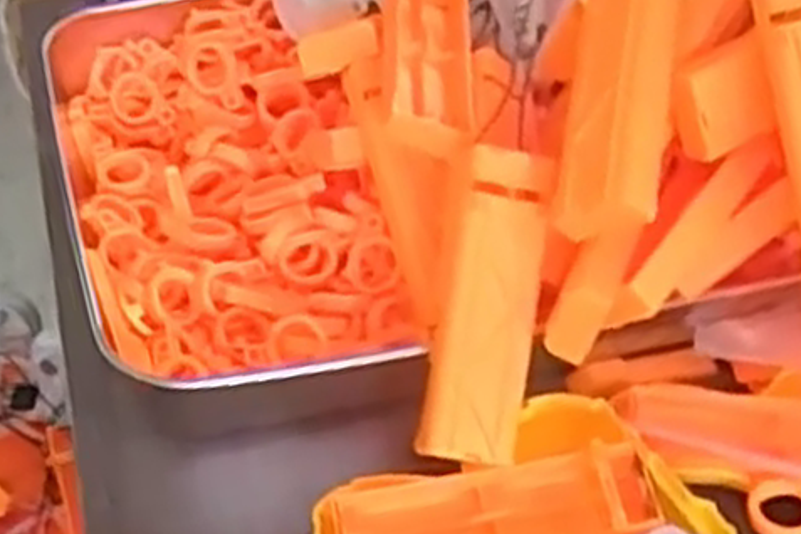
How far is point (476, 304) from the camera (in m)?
0.414
